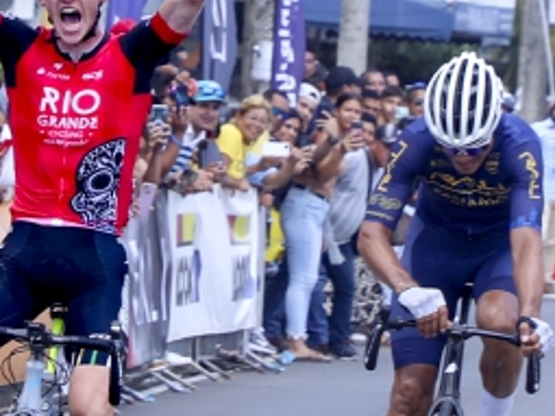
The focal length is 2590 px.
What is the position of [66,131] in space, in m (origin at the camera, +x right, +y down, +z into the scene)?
(-0.65, -0.24, 7.99)

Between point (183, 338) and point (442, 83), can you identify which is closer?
point (442, 83)

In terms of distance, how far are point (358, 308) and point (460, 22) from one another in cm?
2343

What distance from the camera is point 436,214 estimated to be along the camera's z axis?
9.21 meters

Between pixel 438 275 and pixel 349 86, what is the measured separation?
1226cm

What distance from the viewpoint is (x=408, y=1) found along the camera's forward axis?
43.2 meters

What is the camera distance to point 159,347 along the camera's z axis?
712 inches

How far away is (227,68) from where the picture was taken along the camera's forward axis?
23.3 m

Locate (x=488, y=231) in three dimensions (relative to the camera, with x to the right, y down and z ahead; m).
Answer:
(0.75, 0.09, 9.19)

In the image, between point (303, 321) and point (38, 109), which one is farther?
point (303, 321)

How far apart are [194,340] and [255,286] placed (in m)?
1.23

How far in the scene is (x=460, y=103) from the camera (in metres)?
8.54

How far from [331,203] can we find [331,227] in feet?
0.61

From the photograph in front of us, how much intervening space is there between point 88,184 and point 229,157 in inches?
455

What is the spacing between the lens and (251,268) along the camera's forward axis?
20.1 m

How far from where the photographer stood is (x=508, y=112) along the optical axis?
9.09 metres

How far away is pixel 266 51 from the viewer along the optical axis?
24892 millimetres

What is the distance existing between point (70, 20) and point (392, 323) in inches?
59.1

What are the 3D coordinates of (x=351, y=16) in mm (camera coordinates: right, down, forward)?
(809, -2095, 28384)

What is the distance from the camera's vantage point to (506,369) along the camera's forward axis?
366 inches

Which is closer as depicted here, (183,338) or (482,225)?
(482,225)
